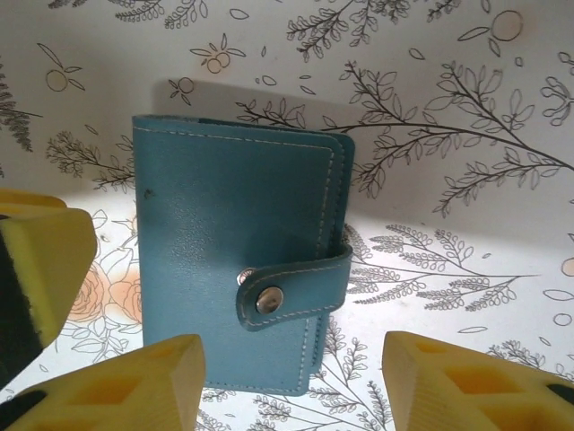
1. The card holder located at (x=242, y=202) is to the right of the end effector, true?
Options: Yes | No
No
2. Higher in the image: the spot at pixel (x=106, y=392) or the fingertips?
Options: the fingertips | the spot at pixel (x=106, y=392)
the fingertips
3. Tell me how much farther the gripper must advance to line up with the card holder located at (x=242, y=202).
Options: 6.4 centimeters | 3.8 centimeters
3.8 centimeters
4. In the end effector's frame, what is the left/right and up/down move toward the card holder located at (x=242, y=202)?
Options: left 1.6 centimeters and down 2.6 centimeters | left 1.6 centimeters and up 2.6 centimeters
left 1.6 centimeters and up 2.6 centimeters
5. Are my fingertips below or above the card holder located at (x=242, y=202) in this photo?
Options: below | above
below
